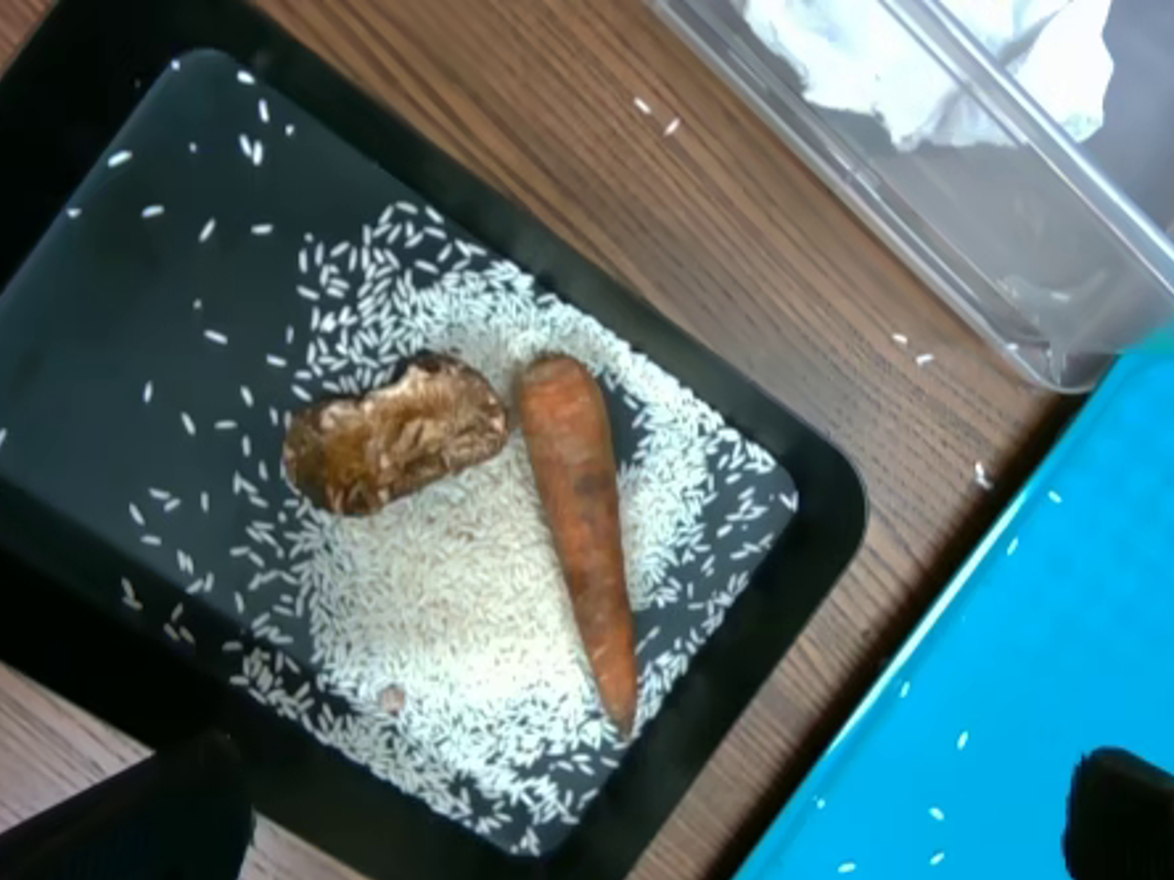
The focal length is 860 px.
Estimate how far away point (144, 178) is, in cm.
26.2
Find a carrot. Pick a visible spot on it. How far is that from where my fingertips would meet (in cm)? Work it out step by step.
Where the fingertips would meet: at (652, 781), depth ≈ 9.5 cm
Carrot: at (561, 405), depth ≈ 26.1 cm
Forward = object depth - fingertip depth = 26.1 - 9.5 = 16.6 cm
Right of the fingertips ≈ -2.9 cm
Down from the fingertips ≈ -5.6 cm
Total distance = √(forward² + right² + down²) = √(16.6² + (-2.9)² + (-5.6)²) = 17.8 cm
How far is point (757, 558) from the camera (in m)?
0.30
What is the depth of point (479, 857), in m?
0.29
